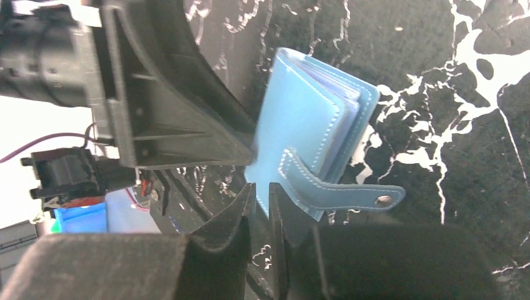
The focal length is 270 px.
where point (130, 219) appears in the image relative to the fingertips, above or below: Below.
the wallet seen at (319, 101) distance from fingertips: 2 inches.
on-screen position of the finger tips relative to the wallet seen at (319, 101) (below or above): Below.
